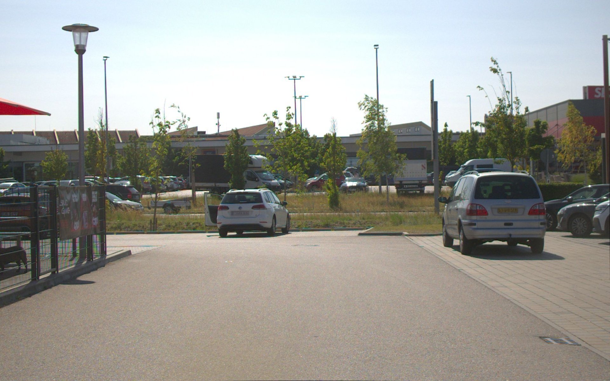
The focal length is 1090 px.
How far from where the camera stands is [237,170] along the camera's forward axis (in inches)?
3112

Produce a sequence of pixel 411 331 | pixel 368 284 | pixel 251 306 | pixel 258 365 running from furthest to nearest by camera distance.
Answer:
1. pixel 368 284
2. pixel 251 306
3. pixel 411 331
4. pixel 258 365

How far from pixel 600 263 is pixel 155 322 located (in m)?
11.5

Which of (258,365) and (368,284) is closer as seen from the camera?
(258,365)

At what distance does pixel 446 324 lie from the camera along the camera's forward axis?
37.9 ft

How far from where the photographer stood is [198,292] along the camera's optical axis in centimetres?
1434

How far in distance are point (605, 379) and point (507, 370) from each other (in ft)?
2.49

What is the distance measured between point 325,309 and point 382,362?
374 centimetres

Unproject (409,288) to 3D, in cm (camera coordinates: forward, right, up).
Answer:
(1546, 151, -144)

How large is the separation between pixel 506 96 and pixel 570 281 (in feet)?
84.0

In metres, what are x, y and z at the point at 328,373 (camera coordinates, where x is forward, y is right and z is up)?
(8.46, 0.20, -1.45)

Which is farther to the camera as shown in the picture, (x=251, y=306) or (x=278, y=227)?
(x=278, y=227)

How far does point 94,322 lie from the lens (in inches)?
439

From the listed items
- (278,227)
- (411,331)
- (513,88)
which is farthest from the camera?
(513,88)

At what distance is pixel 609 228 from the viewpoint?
2604cm

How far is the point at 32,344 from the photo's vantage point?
9.72 m

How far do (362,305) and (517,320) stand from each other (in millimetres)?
2018

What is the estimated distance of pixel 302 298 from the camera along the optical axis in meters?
13.8

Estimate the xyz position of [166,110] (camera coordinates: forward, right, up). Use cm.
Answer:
(4339, -546, 301)

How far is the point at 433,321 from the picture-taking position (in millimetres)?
11816

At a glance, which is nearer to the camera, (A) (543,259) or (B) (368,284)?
(B) (368,284)

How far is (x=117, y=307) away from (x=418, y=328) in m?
3.63

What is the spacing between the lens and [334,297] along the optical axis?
14089 millimetres
